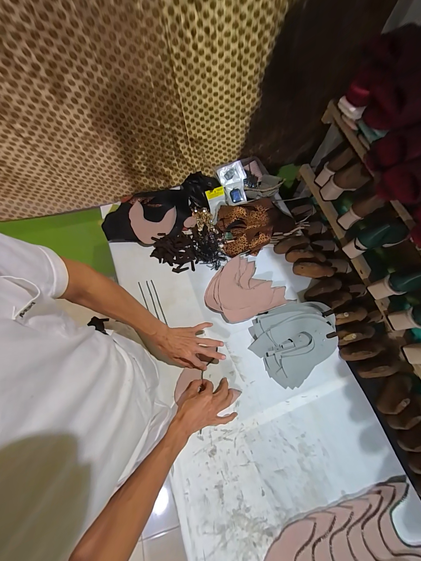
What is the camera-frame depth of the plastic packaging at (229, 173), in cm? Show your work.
Edge pixels: (218, 178), (244, 169)
Real span across the line of sight ≈ 10.5 cm
Span in pixels = √((244 - 218)² + (178 - 169)²) = 28 px
Focal length ≈ 210 px
Distance from the camera = focal length × real span / span in pixels = 210 × 10.5 / 28 = 78.8 cm
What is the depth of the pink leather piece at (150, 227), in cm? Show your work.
Edge pixels: (128, 217), (176, 217)
Real span across the line of sight ≈ 17.3 cm
Span in pixels = 176 - 128 = 48 px
Distance from the camera = focal length × real span / span in pixels = 210 × 17.3 / 48 = 75.7 cm
